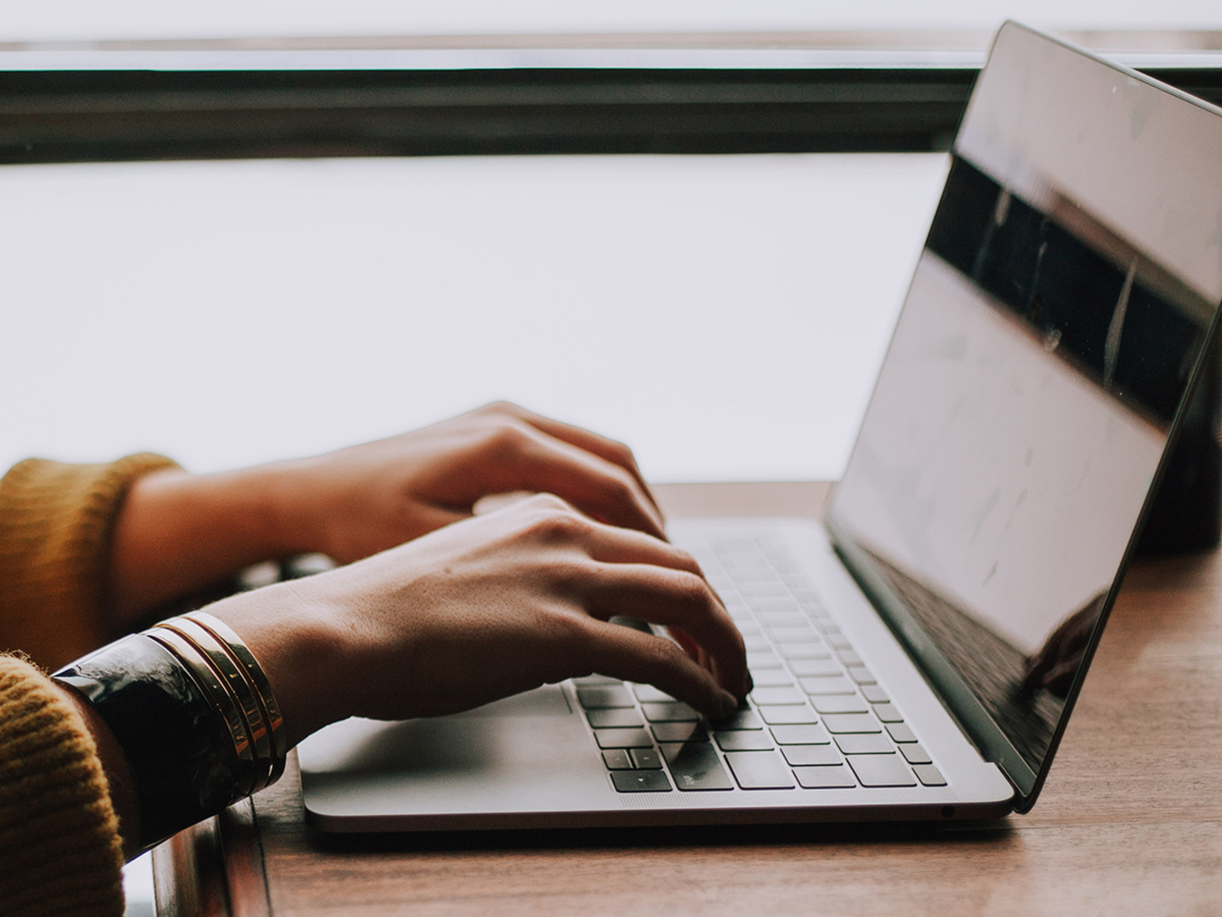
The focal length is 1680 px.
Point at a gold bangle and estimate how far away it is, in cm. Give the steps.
Position in the image: (236, 691)
Endpoints: (188, 618), (270, 782)
Apparent size = √((270 − 188)² + (782 − 618)²) = 183 px
Physical size ≈ 5.5 cm
Depth = focal length × physical size ÷ apparent size = 1680 × 5.5 ÷ 183 = 50.5 cm
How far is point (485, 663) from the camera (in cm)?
53.9
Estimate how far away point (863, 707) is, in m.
0.57
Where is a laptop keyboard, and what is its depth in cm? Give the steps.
Position in the image: (776, 718)
Endpoints: (582, 707), (890, 699)
Apparent size = √((890 − 582)² + (707 − 699)²) = 308 px
Physical size ≈ 10.3 cm
Depth = focal length × physical size ÷ apparent size = 1680 × 10.3 ÷ 308 = 56.2 cm
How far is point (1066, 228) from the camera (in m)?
0.59
